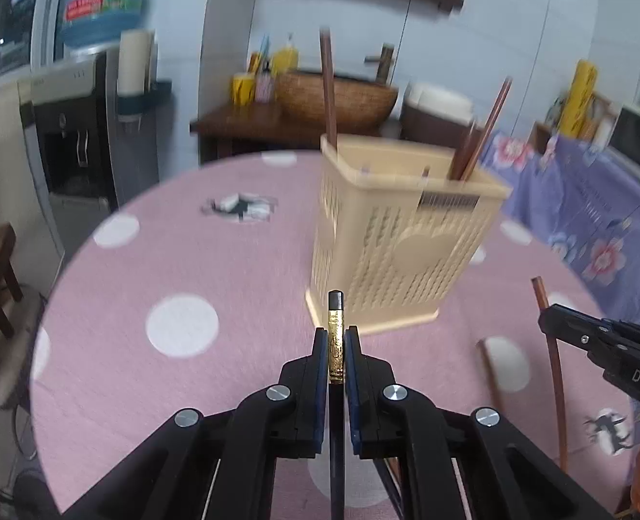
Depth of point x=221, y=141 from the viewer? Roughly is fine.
Around 785 mm.
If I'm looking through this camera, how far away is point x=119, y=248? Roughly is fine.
Around 305 mm.
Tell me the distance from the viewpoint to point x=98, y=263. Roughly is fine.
Around 281 mm.
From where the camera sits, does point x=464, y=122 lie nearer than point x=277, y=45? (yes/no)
Yes.
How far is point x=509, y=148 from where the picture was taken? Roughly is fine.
Around 695 mm.
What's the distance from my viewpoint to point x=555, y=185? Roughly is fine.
Around 735 mm.
